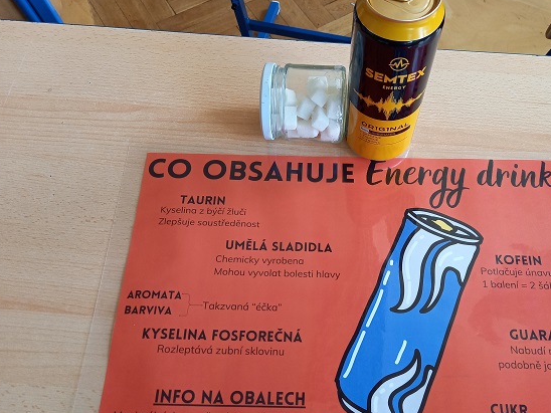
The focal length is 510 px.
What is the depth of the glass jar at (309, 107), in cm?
47.9
